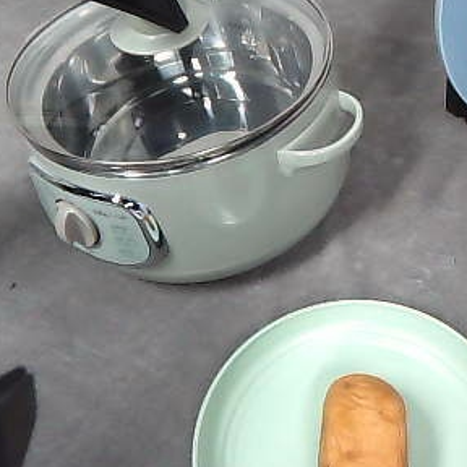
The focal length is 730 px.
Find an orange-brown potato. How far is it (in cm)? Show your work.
Pixel: (362, 459)
Opposite edges: (320, 451), (406, 451)
Size in pixels = 406 - 320 = 86 px
Real size ≈ 4.9 cm
Distance = focal length · real size / size in pixels = 730 · 4.9 / 86 = 41.6 cm
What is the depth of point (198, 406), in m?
0.505
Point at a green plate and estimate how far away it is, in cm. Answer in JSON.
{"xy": [258, 430], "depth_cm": 47.8}
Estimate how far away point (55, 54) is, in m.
0.571
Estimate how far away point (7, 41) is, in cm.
84.1
